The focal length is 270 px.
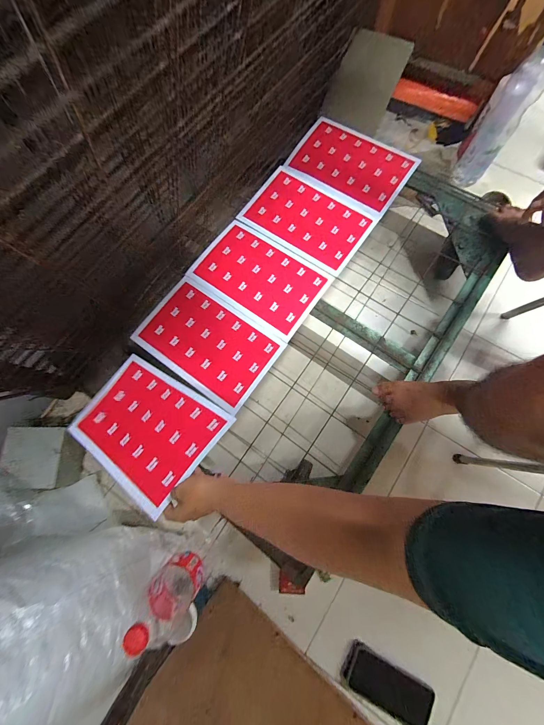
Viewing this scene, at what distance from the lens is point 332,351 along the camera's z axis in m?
0.774

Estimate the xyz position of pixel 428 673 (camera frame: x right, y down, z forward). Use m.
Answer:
(0.336, 0.665, 0.584)

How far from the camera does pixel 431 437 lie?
70.7cm

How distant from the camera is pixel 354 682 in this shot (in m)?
0.579

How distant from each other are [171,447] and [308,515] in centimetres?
33.2

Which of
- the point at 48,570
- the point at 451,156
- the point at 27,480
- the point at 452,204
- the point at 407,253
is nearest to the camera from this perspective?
the point at 48,570

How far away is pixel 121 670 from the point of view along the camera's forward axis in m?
0.503

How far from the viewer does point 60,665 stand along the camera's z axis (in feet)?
1.464

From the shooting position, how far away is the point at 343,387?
74.6cm

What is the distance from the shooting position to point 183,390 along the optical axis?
0.602 meters

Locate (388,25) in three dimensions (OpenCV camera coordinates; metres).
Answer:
(0.356, -1.026, 0.831)

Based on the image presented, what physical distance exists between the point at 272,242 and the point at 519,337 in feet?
2.376

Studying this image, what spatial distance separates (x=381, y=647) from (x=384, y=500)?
1.977 feet

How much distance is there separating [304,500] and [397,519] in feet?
0.315

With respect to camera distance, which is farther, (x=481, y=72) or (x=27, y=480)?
(x=481, y=72)

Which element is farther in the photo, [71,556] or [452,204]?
[452,204]

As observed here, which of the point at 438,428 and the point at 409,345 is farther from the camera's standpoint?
the point at 409,345

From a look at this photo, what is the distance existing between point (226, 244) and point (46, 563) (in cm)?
79.0

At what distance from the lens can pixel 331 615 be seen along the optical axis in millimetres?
628

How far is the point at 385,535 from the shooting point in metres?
0.243

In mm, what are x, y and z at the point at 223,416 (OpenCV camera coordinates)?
(-98, 109, 546)

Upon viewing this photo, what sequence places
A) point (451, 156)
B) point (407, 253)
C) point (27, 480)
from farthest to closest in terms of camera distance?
point (451, 156) → point (407, 253) → point (27, 480)

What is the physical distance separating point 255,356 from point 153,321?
0.892ft
